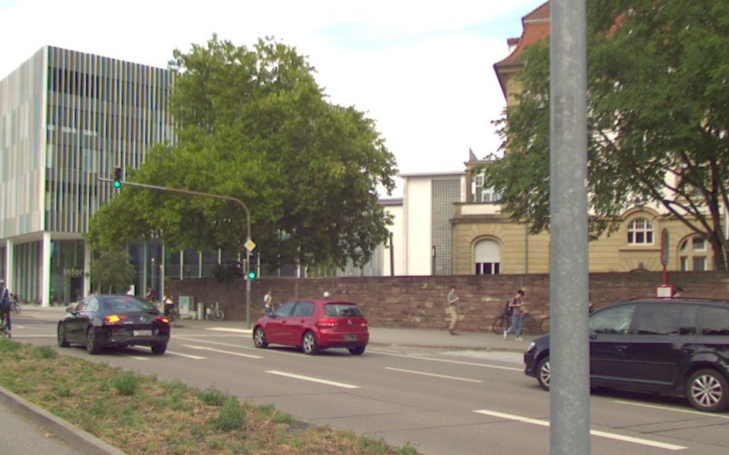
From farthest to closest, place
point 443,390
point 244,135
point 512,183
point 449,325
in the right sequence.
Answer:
1. point 244,135
2. point 449,325
3. point 512,183
4. point 443,390

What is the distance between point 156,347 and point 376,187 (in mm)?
24736

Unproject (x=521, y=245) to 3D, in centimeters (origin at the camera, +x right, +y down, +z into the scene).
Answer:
(932, 104, 4577)

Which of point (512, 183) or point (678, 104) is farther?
point (512, 183)

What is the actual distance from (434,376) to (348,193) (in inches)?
1020

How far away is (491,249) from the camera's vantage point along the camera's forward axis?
46640mm

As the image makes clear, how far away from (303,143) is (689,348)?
32012 mm

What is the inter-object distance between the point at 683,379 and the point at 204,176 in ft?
89.8

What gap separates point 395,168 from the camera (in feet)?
142

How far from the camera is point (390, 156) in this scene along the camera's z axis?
142 feet

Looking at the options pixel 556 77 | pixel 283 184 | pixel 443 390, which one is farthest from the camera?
pixel 283 184

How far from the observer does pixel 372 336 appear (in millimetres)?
18948

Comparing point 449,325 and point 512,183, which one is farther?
point 449,325

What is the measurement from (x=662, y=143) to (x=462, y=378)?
9479mm

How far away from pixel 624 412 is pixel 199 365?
897 centimetres

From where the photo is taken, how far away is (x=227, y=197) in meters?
35.0

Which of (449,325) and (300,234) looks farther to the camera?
(300,234)

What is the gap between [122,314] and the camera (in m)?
16.9

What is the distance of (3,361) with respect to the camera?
1437 centimetres

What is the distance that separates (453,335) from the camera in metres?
28.2

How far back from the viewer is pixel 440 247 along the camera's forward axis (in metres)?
72.6

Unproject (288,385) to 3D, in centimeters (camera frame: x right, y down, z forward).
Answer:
(-130, 261, 1269)

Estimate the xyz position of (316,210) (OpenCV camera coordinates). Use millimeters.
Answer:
(-2536, -851, 39761)
